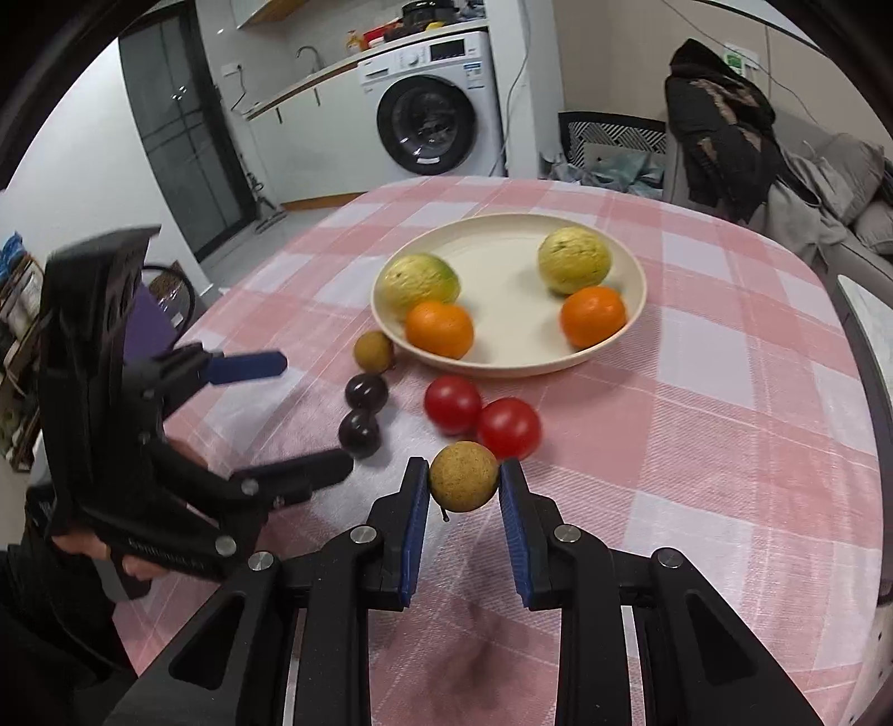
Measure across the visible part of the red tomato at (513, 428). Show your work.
Actual size ~ 2.9 cm
Opposite edges: (478, 428), (541, 428)
Size in pixels = 541 - 478 = 63 px
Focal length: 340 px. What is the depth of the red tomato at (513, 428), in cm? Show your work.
Depth = focal length * actual size / size in pixels = 340 * 2.9 / 63 = 15.7 cm
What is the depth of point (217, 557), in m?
0.076
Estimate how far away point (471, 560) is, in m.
0.139
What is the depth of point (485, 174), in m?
1.208
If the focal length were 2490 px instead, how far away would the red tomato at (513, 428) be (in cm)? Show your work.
Depth = focal length * actual size / size in pixels = 2490 * 2.9 / 63 = 114.6 cm
